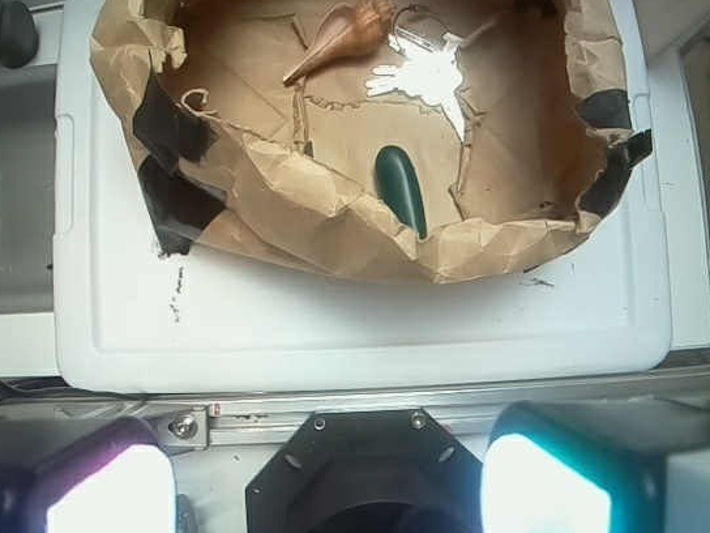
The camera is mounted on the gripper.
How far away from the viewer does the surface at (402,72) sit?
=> ~29.3 cm
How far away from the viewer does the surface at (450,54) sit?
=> ~29.7 cm
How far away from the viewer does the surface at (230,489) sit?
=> ~26.6 cm
